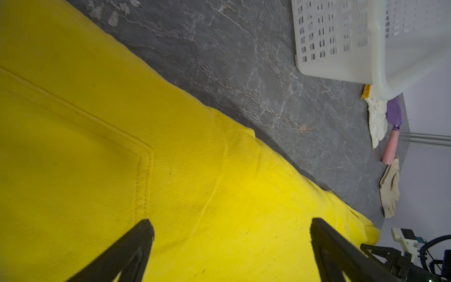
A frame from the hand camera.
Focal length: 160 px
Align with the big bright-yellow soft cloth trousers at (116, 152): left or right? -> left
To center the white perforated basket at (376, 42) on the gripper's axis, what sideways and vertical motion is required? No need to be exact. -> 5 in to the right; 4 in up
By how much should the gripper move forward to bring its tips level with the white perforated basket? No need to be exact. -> roughly 3 in
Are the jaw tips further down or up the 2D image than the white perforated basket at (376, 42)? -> down
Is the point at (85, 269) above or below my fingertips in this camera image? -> below
